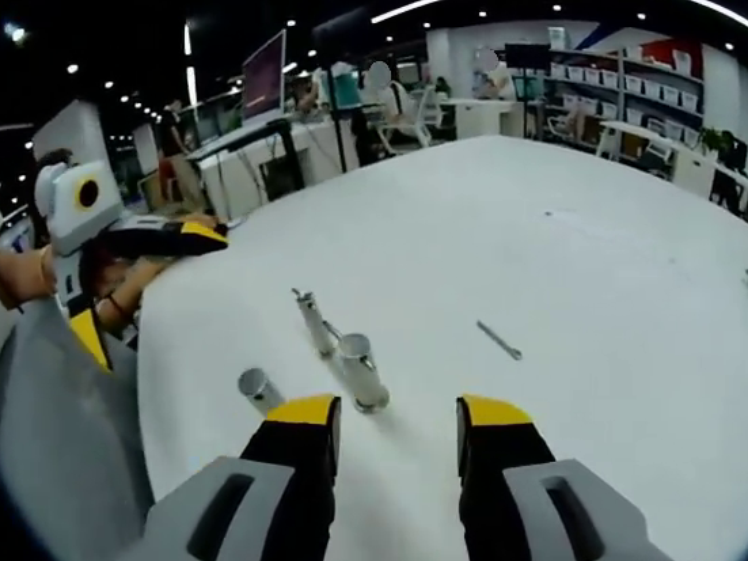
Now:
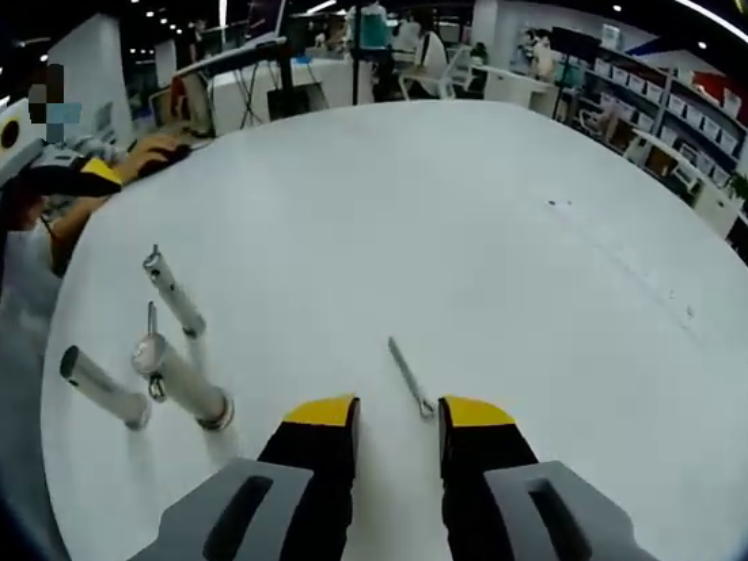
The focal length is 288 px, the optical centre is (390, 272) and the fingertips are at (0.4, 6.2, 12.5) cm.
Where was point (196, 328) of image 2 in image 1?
[331, 350]
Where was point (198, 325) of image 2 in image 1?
[332, 348]
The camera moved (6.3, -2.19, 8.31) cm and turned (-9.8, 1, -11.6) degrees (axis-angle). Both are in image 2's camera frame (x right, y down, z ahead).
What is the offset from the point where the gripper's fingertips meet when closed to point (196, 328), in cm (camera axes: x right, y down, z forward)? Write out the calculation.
Match in image 1: (331, 350)
Lens distortion: too large to triangulate
Estimated depth ≈ 15.1 cm
Right of the camera ≈ -12.4 cm
Down from the camera ≈ 3.5 cm
From the fingertips = (right, down, depth) - fingertips = (-12.4, 3.5, 15.1) - (0.4, 6.2, 12.5) = (-12.8, -2.7, 2.6) cm
Between the fingers? no
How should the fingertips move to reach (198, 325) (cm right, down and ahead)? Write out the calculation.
Match in image 1: (332, 348)
Lens distortion: too large to triangulate
Estimated depth ≈ 15.3 cm
Right of the camera ≈ -12.3 cm
Down from the camera ≈ 3.4 cm
From the fingertips = (right, down, depth) - fingertips = (-12.3, 3.4, 15.3) - (0.4, 6.2, 12.5) = (-12.7, -2.8, 2.8) cm
Between the fingers? no
